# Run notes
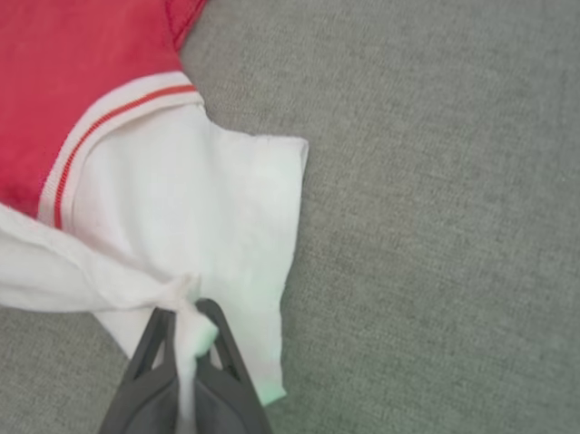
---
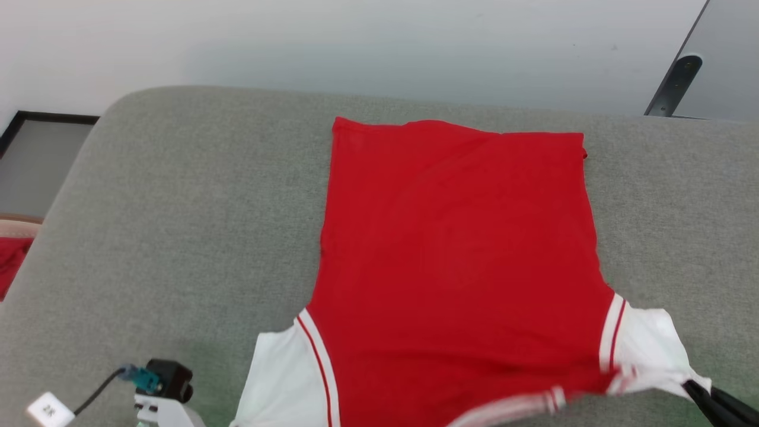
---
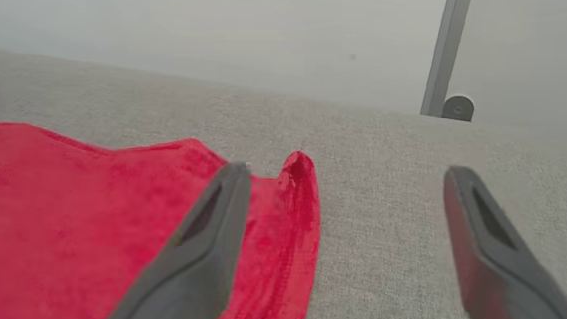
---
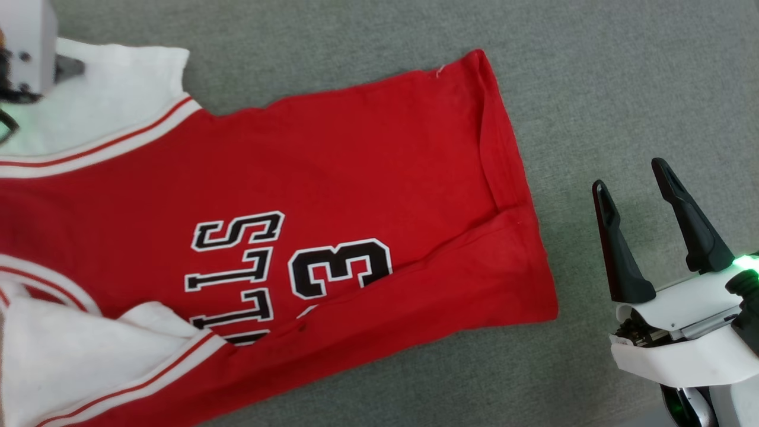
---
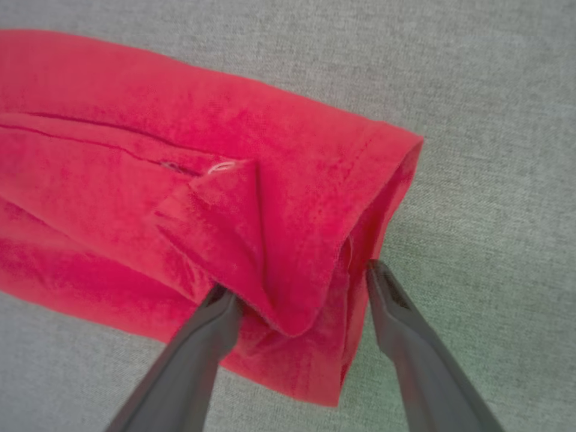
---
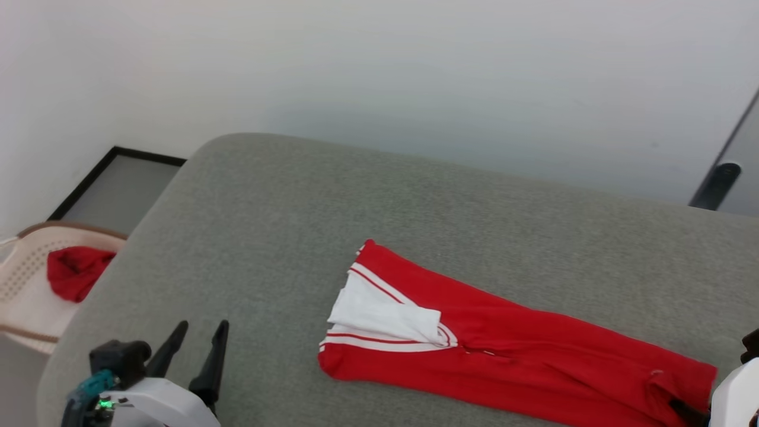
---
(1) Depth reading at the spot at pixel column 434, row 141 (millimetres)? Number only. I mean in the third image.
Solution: 346
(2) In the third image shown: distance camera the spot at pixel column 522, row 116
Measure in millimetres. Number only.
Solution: 678
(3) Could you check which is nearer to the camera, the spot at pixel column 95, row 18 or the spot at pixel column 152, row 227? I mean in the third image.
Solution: spot at pixel column 152, row 227
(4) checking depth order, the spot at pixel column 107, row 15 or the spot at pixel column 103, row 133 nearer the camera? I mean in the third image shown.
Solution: spot at pixel column 103, row 133
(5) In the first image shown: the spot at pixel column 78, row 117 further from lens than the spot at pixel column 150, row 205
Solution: yep
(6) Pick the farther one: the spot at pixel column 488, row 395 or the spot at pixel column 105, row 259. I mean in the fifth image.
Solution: spot at pixel column 105, row 259
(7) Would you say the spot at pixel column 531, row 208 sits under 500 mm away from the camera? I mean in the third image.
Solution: yep
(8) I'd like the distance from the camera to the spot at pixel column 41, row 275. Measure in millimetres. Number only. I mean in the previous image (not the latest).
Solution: 139
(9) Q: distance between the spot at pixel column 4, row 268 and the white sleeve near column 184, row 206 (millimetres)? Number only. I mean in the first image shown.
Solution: 60
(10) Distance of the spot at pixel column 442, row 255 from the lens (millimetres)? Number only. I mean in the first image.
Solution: 149
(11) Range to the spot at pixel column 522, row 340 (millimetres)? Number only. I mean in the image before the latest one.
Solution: 104
